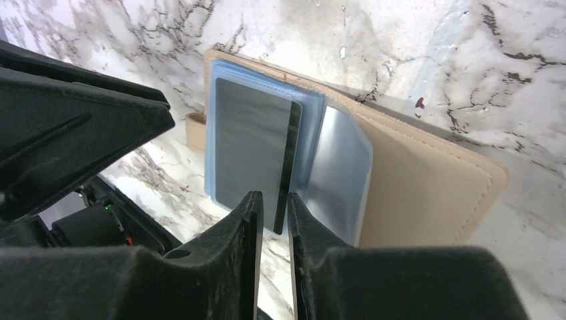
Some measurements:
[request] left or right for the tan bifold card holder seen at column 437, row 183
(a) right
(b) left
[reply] a
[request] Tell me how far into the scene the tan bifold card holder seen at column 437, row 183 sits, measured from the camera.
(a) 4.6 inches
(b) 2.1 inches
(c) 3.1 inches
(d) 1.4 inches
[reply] a
